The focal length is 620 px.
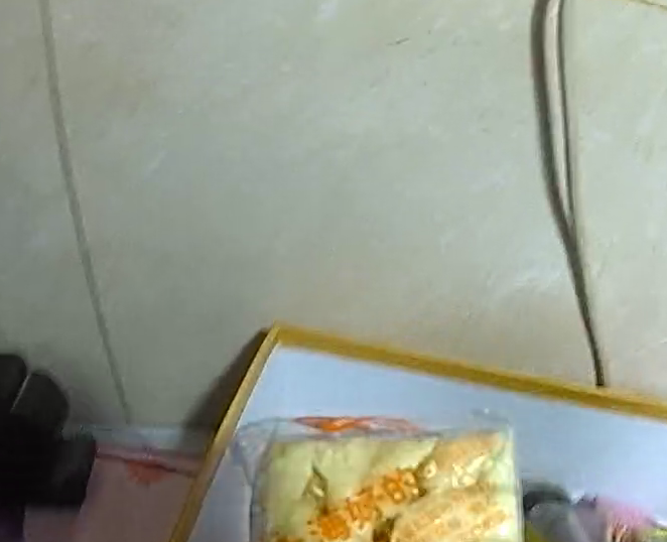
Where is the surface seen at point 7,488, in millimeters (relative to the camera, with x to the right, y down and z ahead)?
(-234, 140, 376)

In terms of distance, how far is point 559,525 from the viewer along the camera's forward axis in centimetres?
32.4

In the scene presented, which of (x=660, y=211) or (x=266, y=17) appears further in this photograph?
(x=660, y=211)

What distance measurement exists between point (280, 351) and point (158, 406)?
0.451 ft

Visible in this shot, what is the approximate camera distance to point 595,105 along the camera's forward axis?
0.30m

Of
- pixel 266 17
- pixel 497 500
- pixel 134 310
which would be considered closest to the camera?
pixel 497 500

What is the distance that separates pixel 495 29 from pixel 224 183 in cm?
16.6

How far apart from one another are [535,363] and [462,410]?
0.283 feet

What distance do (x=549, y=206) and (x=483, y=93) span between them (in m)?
0.08

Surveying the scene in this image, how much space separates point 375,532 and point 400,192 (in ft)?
0.87

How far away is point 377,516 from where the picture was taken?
0.319ft

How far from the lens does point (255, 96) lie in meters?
0.32

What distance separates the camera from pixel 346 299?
0.39 m

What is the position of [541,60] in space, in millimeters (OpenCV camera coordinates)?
(102, -112, 295)

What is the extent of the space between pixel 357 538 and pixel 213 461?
215 millimetres

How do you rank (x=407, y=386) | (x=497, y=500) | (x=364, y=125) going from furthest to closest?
(x=407, y=386) → (x=364, y=125) → (x=497, y=500)

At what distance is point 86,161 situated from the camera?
33.6 cm

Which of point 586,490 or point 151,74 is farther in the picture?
point 586,490

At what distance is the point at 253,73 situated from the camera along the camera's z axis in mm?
308

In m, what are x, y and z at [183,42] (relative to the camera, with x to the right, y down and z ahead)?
(-0.076, -0.119, 0.298)

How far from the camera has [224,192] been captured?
347mm

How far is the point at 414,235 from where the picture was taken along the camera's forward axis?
359 millimetres
